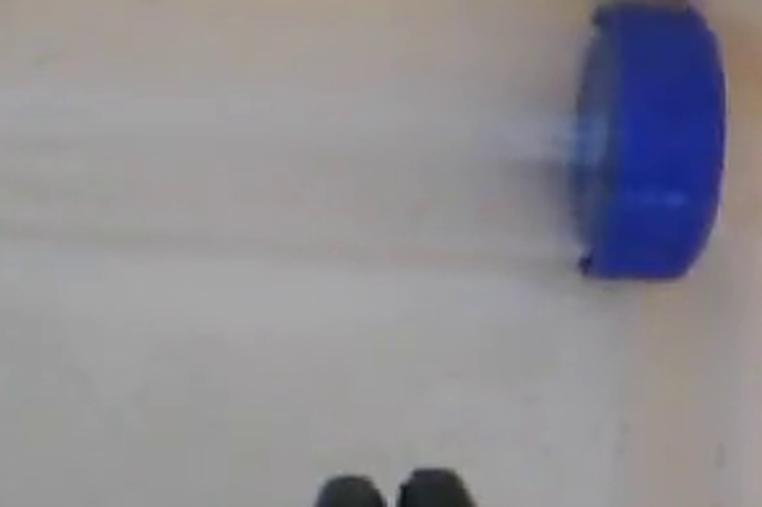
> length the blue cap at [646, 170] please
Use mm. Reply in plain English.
The true length of the blue cap at [646, 170], not its pixel size, is 36 mm.
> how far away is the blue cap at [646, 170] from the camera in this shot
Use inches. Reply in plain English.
The blue cap at [646, 170] appears at a camera distance of 6.3 in.
